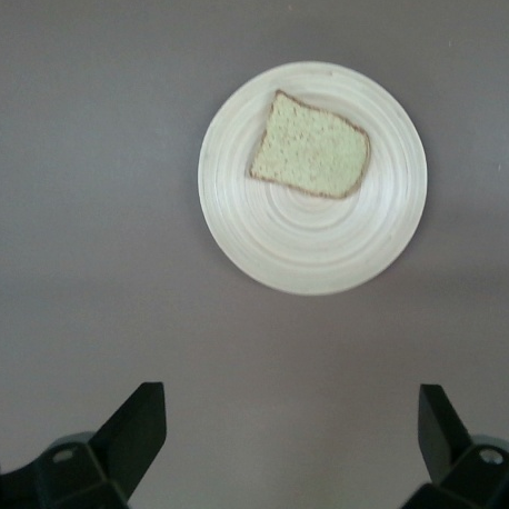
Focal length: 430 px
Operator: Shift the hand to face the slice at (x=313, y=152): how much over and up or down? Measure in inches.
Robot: right: 0.1 in; up: 5.9 in
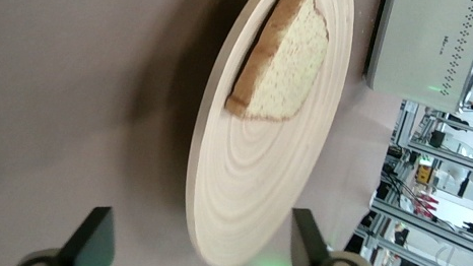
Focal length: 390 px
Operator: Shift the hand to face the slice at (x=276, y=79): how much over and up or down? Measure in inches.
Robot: right: 2.0 in; up: 2.2 in
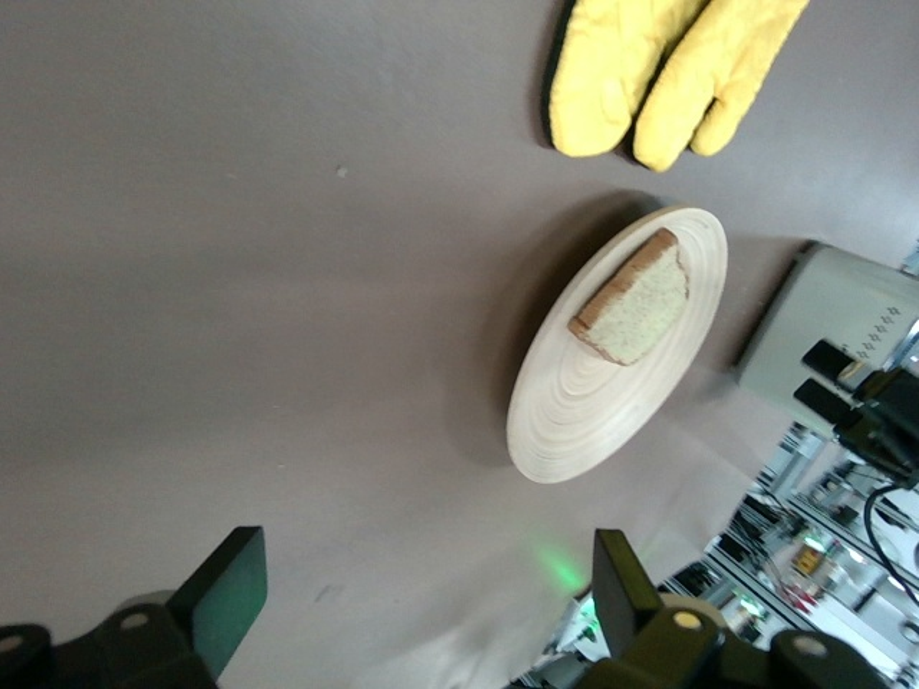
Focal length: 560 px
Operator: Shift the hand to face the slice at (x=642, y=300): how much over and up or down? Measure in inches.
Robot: right: 6.6 in; up: 3.1 in
